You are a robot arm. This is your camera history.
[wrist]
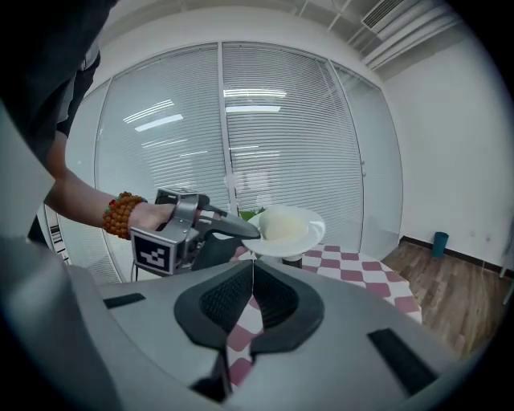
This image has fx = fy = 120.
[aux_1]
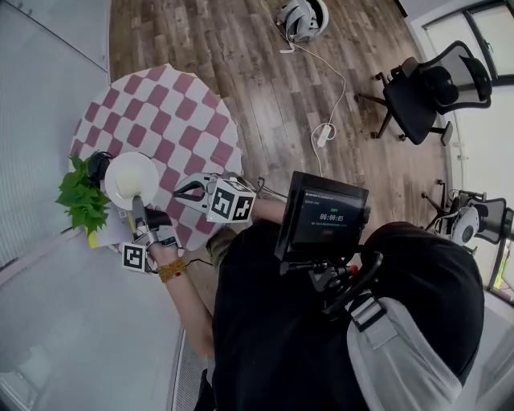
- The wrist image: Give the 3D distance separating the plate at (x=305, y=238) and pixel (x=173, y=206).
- About 20.2 centimetres
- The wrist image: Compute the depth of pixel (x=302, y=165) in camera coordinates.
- About 75.1 centimetres
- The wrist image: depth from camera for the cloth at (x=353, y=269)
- About 37.1 centimetres
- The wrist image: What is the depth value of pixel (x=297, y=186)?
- About 75.9 centimetres
